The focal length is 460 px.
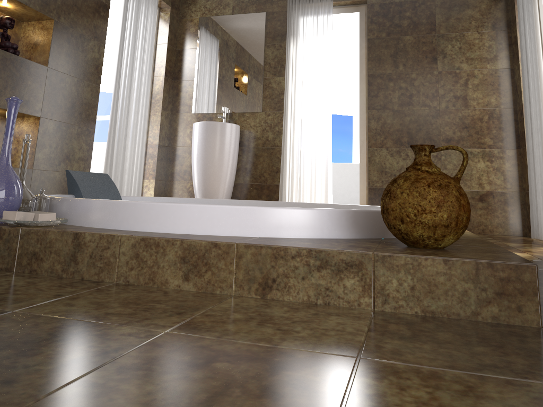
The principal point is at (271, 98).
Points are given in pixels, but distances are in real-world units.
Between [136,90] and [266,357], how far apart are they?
12.3ft

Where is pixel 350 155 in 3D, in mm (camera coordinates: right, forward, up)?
(3511, 20295, -2519)

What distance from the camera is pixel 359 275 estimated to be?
105cm

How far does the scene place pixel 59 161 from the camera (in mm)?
3314

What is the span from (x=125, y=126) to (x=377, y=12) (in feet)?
8.54

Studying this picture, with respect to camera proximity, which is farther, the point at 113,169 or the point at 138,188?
the point at 138,188

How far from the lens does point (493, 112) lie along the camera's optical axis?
4.01 m

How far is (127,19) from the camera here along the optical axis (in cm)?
411

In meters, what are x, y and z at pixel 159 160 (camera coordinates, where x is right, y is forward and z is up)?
(-1.14, 4.66, -0.63)

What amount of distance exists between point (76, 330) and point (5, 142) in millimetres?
923

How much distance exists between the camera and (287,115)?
14.7 ft

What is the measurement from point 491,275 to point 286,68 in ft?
12.2

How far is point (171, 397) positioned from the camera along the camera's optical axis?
548 mm

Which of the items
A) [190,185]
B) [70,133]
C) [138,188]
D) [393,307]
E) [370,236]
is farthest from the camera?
[190,185]

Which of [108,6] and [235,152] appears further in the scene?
[235,152]

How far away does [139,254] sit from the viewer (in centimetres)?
121

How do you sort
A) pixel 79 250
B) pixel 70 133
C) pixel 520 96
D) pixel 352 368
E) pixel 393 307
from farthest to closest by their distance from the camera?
pixel 520 96, pixel 70 133, pixel 79 250, pixel 393 307, pixel 352 368

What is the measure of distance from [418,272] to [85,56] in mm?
3234

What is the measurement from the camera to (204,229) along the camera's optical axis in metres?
1.32

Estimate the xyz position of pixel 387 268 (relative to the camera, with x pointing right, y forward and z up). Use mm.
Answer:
(261, 1033, -385)

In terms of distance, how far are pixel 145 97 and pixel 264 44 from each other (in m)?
1.32

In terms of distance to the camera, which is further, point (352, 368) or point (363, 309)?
point (363, 309)

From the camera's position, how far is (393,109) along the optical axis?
4257mm
